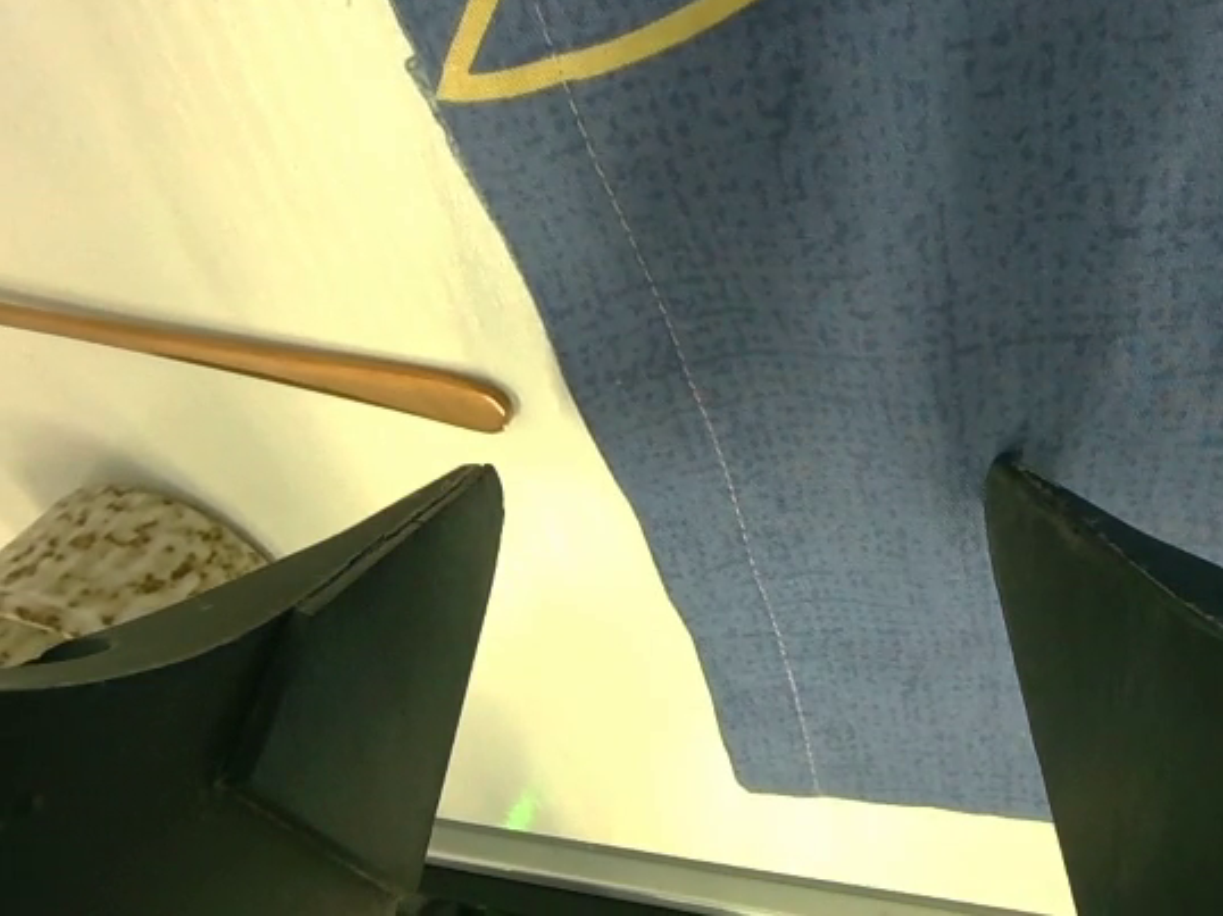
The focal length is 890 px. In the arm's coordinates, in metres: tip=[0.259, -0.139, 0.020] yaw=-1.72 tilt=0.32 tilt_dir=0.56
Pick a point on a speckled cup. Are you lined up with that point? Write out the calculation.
Speckled cup: at (110, 558)
Going straight down, the gripper lands at: (750, 453)
Offset right in the picture ≈ -0.141 m
Offset up in the picture ≈ -0.041 m
Picture right, in the arm's axes = (cos(yaw), sin(yaw)) = (cos(-1.72), sin(-1.72)) = (-0.149, -0.989)
Picture up, in the arm's axes = (-sin(yaw), cos(yaw)) = (0.989, -0.149)
Move = offset right * picture right + offset up * picture up = -0.141 * (-0.149, -0.989) + (-0.041) * (0.989, -0.149) = (-0.020, 0.146) m
New position = tip + move = (0.259, -0.139) + (-0.020, 0.146) = (0.239, 0.007) m
Distance to move = sqrt((-0.020)^2 + 0.146^2) = 0.147 m
Lined up (within 0.02 m)? 0.147 >= 0.02, so no
